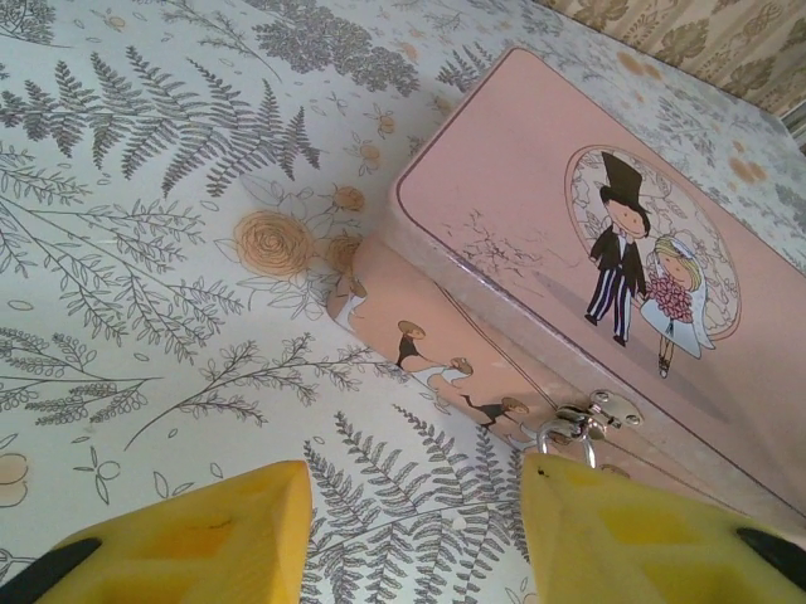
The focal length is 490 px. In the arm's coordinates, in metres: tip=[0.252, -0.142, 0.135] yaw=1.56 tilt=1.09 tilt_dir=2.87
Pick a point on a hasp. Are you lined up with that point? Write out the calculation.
Hasp: at (602, 410)
Spot straight below the gripper: (274, 550)
Offset right in the image ≈ 0.107 m
Offset up in the image ≈ 0.047 m
Image right, in the arm's axes = (cos(yaw), sin(yaw)) = (cos(1.56), sin(1.56)) = (0.011, 1.000)
Image up, in the arm's axes = (-sin(yaw), cos(yaw)) = (-1.000, 0.011)
Move = offset right * image right + offset up * image up = 0.107 * (0.011, 1.000) + 0.047 * (-1.000, 0.011) = (-0.046, 0.108) m
New position = tip + move = (0.252, -0.142) + (-0.046, 0.108) = (0.206, -0.034) m
Distance to move = sqrt((-0.046)^2 + 0.108^2) = 0.117 m
Lined up (within 0.02 m)? 0.117 >= 0.02, so no
